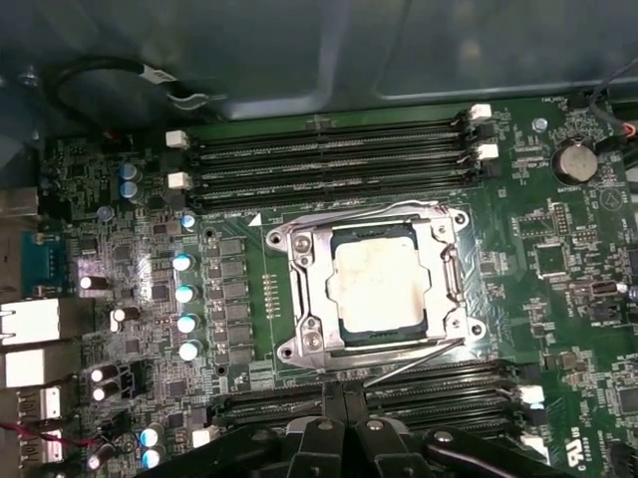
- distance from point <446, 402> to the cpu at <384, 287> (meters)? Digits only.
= 0.064
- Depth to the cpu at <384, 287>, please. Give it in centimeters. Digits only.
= 19.0
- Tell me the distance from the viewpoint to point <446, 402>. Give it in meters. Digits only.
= 0.190
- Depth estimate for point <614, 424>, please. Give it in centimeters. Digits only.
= 19.6
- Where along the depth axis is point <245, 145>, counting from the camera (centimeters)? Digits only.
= 19.9
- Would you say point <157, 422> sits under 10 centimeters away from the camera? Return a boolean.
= false
